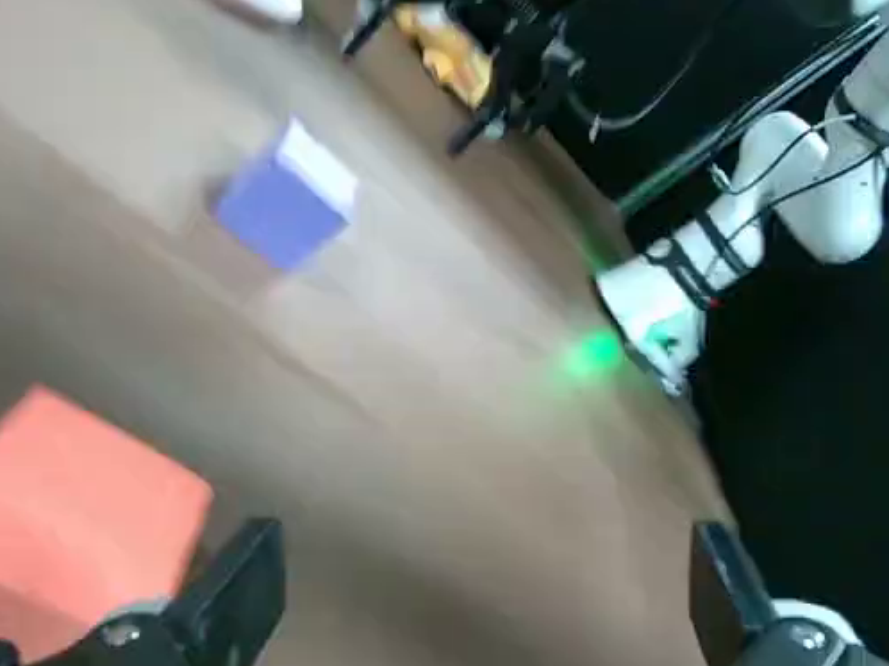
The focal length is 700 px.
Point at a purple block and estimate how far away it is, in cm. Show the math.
Pixel: (288, 202)
Endpoints: (246, 244), (335, 158)
Apparent span = sqrt((335 - 246)^2 + (244 - 158)^2) = 124 px
True span: about 7.9 cm
Depth = focal length * true span / apparent span = 700 * 7.9 / 124 = 44.6 cm
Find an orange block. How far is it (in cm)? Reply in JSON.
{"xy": [79, 524], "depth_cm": 19.6}
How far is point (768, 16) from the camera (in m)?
1.51
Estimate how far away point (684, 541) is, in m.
0.76
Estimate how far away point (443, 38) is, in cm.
100.8
